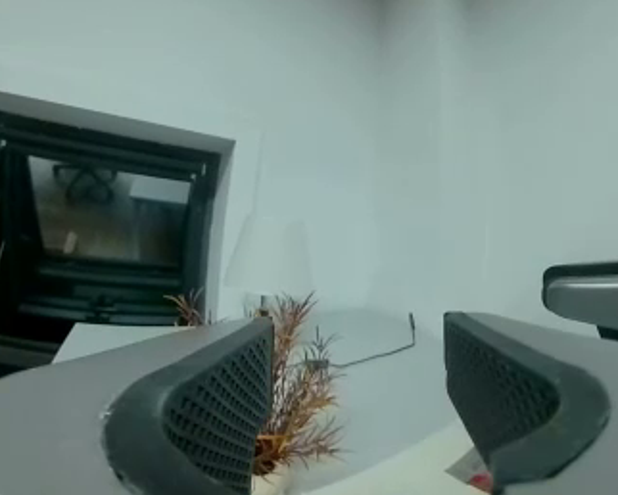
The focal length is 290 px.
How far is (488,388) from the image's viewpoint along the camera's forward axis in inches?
3.44

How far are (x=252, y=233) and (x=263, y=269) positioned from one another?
0.09m

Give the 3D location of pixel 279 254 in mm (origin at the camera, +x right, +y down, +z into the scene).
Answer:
(-67, 16, 666)

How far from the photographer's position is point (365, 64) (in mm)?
1070

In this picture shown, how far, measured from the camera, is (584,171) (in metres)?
0.60

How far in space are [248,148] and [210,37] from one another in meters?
0.42

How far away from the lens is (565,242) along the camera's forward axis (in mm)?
686

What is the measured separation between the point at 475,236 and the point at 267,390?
1.00 meters

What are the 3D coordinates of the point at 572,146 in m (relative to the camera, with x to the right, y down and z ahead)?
(0.789, -0.254, 0.620)

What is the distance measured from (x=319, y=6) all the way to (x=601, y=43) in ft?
3.58

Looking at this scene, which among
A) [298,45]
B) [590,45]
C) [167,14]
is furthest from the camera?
[298,45]

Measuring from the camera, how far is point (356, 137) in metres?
1.10

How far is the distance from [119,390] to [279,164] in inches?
38.95

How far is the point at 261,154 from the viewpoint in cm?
96.3

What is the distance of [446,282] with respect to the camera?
0.89m

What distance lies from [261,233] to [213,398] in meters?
0.59

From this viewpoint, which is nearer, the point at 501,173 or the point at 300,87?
the point at 501,173

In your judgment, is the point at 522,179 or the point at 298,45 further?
the point at 298,45

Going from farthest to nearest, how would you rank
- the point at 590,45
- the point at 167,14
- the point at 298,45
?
the point at 298,45, the point at 167,14, the point at 590,45

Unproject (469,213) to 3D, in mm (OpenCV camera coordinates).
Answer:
(546, -94, 902)

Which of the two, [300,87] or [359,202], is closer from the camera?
[300,87]

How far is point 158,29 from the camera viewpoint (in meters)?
0.73

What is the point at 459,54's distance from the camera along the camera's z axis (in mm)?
829
